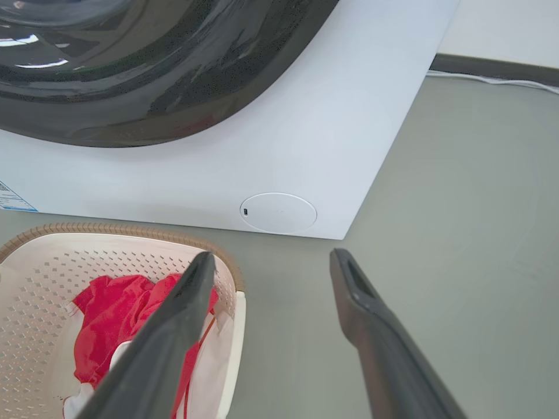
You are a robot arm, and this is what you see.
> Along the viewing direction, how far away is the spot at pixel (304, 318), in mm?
401
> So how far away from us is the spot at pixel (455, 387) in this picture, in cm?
36.7
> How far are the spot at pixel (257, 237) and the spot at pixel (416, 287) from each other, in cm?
24.8
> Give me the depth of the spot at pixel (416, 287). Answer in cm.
42.7
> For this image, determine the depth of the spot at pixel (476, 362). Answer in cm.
38.3
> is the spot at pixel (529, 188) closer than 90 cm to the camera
yes
